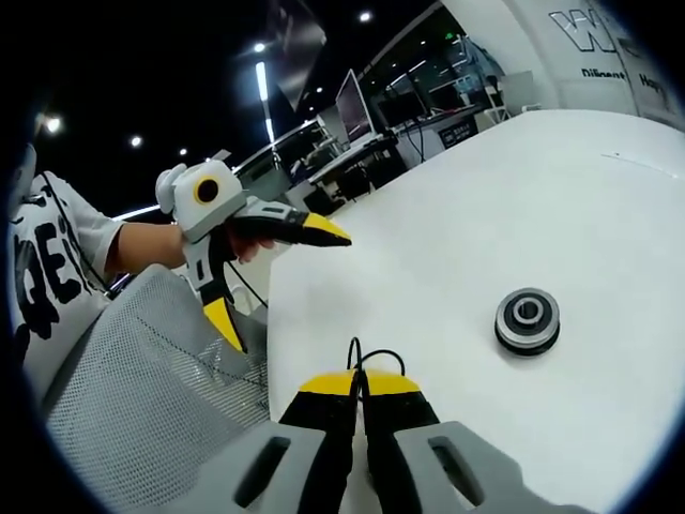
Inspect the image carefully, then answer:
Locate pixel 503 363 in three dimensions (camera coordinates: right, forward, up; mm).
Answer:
(89, 102, -59)

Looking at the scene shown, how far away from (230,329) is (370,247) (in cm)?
21.5

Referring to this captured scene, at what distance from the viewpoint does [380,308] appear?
7.98 inches

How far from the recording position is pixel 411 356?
0.145 m

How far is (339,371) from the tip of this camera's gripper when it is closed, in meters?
0.050

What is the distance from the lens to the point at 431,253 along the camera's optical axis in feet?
0.749

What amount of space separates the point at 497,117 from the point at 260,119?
157.05 inches

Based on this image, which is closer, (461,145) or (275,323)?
(275,323)

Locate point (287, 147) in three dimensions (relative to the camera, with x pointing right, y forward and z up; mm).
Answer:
(-1227, 3738, 2174)

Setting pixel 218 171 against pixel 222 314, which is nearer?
pixel 222 314

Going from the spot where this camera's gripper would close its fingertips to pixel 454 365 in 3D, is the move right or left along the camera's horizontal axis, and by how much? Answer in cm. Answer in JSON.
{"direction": "right", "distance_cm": 5.9}

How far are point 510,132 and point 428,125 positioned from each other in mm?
1489

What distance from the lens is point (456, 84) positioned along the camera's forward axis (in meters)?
1.760

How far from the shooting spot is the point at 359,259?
0.302 m

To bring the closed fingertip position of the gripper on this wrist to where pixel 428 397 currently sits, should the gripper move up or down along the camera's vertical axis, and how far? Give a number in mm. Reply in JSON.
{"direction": "down", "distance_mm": 19}

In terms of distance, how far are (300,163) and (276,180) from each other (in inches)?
33.24

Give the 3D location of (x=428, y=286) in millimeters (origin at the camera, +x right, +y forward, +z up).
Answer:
(67, 193, -21)

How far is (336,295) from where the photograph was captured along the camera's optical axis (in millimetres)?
260

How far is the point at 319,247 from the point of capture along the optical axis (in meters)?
0.419

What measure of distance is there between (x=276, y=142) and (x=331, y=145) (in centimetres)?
120.5

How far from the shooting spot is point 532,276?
133 mm

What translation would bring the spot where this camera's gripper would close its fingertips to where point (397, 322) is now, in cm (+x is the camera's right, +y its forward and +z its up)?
(3.2, 5.2, 1.3)

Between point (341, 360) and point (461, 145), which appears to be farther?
point (461, 145)

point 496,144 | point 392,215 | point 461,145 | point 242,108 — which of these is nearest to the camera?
point 392,215

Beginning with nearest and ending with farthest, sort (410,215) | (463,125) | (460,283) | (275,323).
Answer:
(460,283) < (275,323) < (410,215) < (463,125)

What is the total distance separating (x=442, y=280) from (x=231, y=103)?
397.0 cm

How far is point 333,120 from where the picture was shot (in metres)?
4.059
